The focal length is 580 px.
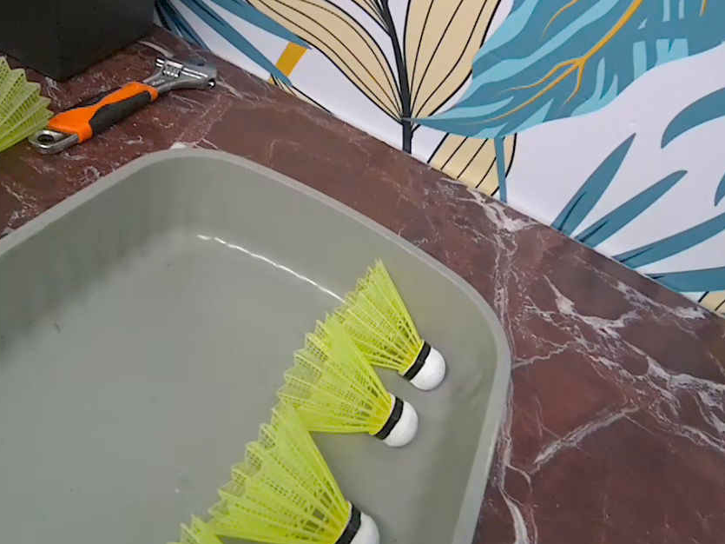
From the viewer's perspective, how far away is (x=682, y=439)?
16.73 inches

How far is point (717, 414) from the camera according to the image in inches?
17.86

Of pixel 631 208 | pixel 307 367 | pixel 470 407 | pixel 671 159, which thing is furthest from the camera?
pixel 631 208

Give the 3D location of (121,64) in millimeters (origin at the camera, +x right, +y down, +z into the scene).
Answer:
(-225, -179, 545)

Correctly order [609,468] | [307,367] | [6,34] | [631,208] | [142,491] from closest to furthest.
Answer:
[142,491]
[307,367]
[609,468]
[6,34]
[631,208]

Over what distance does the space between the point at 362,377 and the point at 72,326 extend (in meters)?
0.171

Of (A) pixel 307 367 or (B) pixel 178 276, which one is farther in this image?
(B) pixel 178 276

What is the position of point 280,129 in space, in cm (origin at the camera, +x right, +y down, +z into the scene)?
(-7.8, -12.3, 54.9)

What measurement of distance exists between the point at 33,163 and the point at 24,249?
0.159 metres

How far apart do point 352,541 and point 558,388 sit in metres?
0.212

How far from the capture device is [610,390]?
0.438 meters

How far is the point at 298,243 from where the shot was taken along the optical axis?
15.91 inches

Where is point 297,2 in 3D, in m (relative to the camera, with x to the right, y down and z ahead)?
(-0.066, -0.249, 0.587)

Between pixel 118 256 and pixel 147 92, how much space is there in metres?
0.195

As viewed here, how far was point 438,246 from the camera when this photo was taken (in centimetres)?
49.7

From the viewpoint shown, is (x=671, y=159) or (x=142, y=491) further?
(x=671, y=159)

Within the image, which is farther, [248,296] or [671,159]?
[671,159]

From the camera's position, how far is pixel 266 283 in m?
0.402

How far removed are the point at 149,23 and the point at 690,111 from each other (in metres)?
0.509

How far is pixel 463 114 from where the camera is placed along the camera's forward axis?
58.3cm

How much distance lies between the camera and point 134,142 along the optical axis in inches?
18.76

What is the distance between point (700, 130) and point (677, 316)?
6.01 inches

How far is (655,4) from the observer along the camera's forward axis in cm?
48.3
